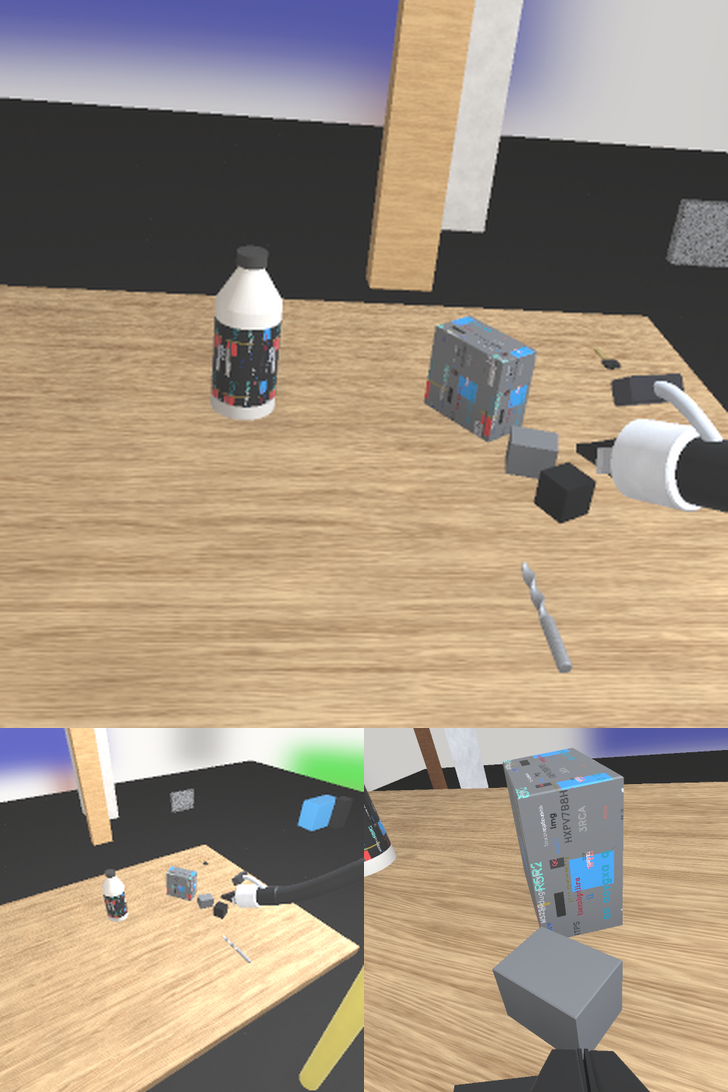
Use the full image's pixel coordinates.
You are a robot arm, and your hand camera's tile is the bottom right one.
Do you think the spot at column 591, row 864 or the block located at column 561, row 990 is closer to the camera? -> The block located at column 561, row 990.
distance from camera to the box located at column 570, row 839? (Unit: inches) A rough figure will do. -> 7 in.
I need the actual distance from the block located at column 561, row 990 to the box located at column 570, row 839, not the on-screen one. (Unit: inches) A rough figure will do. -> 3 in.
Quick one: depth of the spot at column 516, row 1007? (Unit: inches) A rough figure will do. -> 6 in.
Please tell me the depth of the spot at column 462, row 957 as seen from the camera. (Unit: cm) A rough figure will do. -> 20 cm.
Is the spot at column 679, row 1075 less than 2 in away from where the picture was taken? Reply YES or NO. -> NO.
